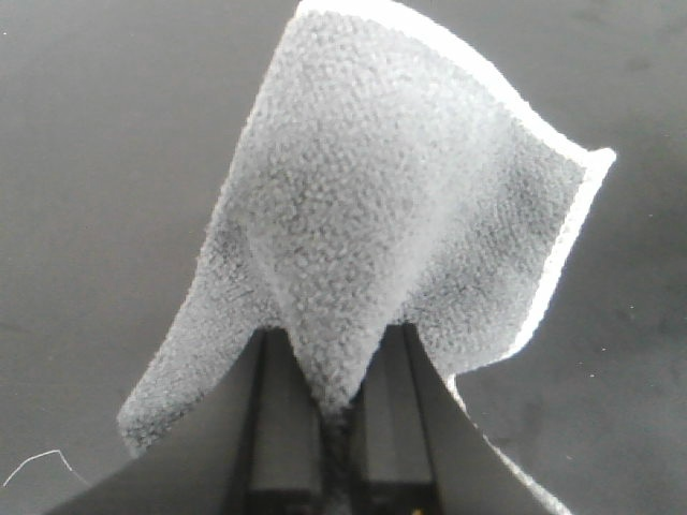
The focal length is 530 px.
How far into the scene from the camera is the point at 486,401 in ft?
1.209

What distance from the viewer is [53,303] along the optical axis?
15.22 inches

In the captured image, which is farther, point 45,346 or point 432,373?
point 45,346

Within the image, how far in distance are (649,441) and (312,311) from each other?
0.365 meters

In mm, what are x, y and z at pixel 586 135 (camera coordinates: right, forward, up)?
(230, 481, 89)

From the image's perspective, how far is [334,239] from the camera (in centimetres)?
10.5

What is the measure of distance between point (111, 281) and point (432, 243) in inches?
13.19

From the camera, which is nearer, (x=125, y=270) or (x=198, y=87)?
(x=125, y=270)

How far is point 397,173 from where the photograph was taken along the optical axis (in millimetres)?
105

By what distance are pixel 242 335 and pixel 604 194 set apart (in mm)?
415

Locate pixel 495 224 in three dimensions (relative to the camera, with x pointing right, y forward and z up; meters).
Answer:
(0.042, 0.136, 0.002)

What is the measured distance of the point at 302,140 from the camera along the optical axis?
0.345ft

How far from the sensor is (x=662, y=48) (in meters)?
0.536

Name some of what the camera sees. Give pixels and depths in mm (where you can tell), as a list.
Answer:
- gray cloth (398, 204): 106 mm
- thin white thread (49, 452)

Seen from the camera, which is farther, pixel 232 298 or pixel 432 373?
pixel 232 298

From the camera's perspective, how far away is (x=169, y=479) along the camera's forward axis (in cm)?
6.5

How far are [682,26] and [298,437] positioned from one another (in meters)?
0.649

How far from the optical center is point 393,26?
4.03 inches
